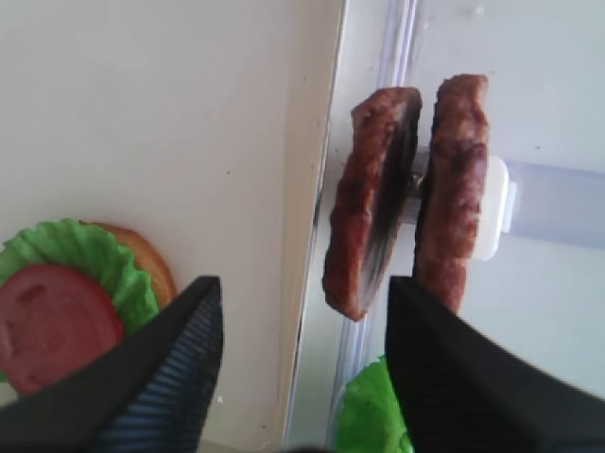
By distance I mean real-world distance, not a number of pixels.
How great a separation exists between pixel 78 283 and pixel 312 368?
0.418ft

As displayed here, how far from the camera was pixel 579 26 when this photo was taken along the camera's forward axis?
0.199 meters

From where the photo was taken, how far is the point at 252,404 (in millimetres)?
256

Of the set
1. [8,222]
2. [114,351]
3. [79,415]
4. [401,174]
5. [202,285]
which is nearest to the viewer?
[79,415]

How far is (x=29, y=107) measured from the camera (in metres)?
0.263

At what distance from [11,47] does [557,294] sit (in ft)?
1.029

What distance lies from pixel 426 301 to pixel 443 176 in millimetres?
42

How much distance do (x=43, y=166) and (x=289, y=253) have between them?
152 mm

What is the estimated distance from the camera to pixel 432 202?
133 mm

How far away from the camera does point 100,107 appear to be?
25.3 cm

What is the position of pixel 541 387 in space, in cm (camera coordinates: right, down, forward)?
(3.5, 2.6, 7.0)

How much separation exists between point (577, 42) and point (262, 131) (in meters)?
0.147

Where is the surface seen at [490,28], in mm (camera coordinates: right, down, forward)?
(82, -82, 207)

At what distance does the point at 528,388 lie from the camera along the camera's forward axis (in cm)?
6.9

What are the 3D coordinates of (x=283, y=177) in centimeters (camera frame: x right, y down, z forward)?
(-1.1, -1.7, 23.5)

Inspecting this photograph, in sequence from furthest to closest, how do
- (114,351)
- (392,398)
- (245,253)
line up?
1. (245,253)
2. (392,398)
3. (114,351)

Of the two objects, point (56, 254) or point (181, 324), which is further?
point (56, 254)

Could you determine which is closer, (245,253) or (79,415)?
(79,415)

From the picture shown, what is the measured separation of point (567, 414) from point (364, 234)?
82 millimetres

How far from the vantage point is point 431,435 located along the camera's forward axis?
0.088 meters

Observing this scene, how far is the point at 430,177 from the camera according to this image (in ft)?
0.450

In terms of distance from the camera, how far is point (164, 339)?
8.5 centimetres

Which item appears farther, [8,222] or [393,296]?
[8,222]
